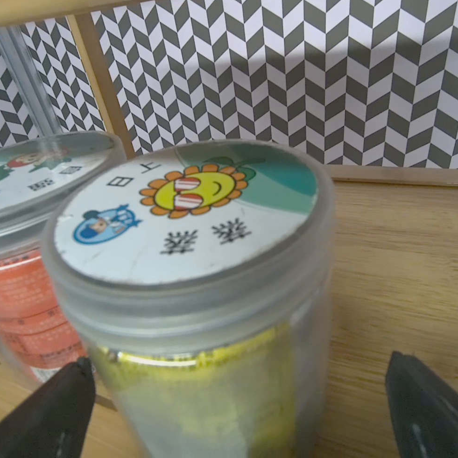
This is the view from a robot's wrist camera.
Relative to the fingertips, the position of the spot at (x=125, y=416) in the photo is lower.
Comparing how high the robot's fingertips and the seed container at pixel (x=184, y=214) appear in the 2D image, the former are lower.
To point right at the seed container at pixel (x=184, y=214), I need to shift 11 millimetres to the left and 45 millimetres up.
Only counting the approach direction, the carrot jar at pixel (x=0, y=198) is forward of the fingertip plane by 35 millimetres.
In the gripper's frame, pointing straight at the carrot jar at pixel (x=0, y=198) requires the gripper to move up.
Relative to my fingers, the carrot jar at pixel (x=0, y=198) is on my left.
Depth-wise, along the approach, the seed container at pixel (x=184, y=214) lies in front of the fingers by 12 millimetres.
